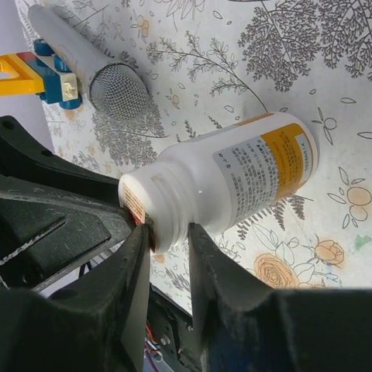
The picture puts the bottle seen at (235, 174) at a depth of 15cm.
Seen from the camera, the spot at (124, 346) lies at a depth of 7cm.
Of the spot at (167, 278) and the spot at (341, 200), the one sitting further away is the spot at (167, 278).
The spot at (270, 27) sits 19cm from the camera.
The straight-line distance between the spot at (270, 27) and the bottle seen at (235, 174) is 9cm.
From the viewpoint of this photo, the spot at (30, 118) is 62cm away.
